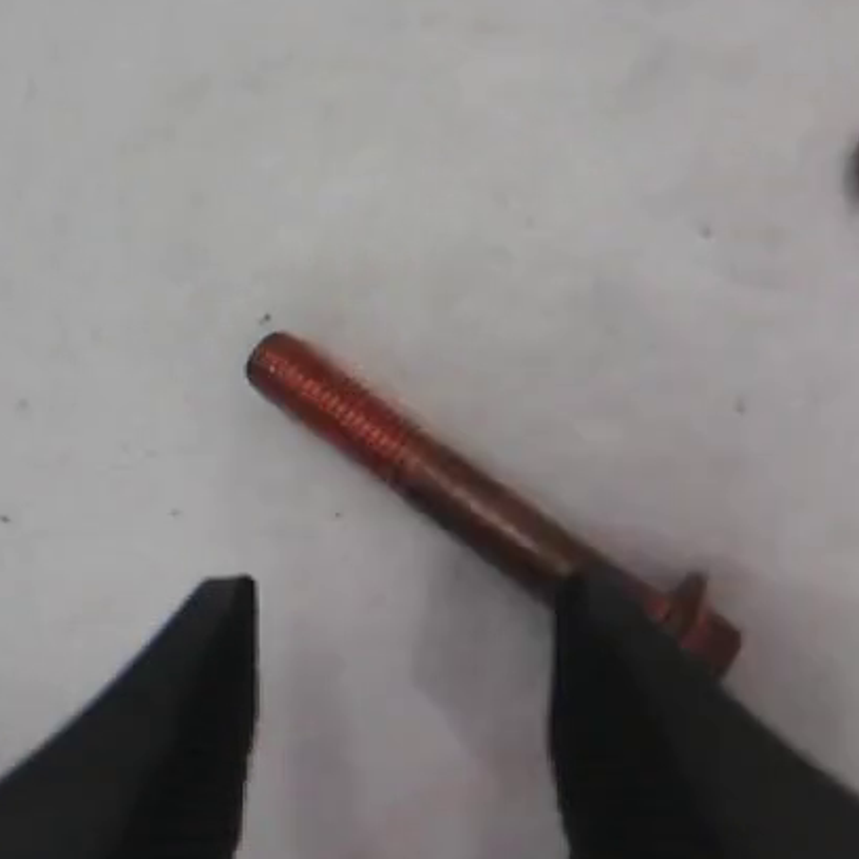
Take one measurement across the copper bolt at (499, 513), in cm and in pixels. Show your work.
Physical span ≈ 7.3 cm
Edge pixels: (247, 365), (736, 654)
Span in pixels = √((736 − 247)² + (654 − 365)²) = 568 px
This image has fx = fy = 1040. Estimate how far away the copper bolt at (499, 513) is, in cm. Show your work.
Distance from the camera = focal length × physical span ÷ span in pixels = 1040 × 7.3 ÷ 568 = 13.4 cm
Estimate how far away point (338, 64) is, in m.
0.147
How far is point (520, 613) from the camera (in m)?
0.146
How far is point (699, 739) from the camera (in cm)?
8.2
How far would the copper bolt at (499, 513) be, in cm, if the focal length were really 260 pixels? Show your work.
Distance from the camera = focal length × physical span ÷ span in pixels = 260 × 7.3 ÷ 568 = 3.3 cm
